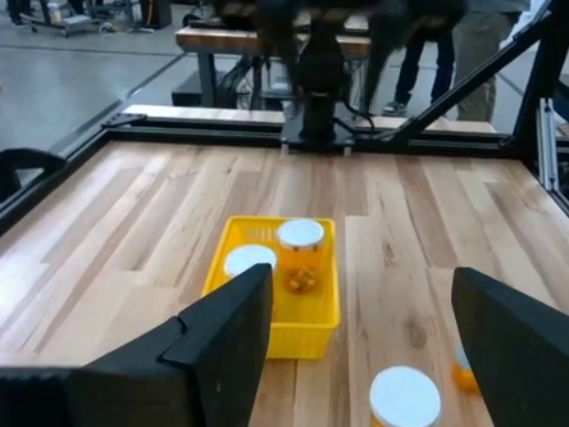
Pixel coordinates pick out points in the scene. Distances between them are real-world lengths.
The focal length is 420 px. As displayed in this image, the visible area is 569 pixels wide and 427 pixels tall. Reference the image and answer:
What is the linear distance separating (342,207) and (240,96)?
1.925 meters

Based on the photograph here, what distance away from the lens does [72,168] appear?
661 mm

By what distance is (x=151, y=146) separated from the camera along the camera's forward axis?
741mm

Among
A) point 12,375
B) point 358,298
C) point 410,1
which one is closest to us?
point 12,375

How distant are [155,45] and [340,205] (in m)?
5.206

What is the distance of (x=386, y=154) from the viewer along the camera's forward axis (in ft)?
2.349

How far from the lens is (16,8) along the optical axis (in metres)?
5.160

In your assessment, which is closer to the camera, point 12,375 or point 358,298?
point 12,375

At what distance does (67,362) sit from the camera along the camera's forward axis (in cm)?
37.1

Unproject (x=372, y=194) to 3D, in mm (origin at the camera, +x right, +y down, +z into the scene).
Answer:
(130, -28, 600)

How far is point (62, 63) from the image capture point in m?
4.439

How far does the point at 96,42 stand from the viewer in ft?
16.984

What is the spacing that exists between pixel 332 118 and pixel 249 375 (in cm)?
66.6

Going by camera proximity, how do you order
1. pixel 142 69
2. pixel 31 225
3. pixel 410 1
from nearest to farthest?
pixel 410 1, pixel 31 225, pixel 142 69

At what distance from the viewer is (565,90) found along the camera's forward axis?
197.9cm

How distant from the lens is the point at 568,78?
2105mm

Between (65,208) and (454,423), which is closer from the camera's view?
(454,423)

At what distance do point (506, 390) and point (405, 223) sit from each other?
0.476m

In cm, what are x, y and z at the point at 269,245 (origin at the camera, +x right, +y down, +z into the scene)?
(-1.5, 3.4, 45.1)

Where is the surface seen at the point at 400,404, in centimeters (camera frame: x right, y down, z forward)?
(7.3, 12.0, 25.3)

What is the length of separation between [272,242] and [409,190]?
0.265 metres

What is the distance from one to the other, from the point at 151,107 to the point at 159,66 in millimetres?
3887
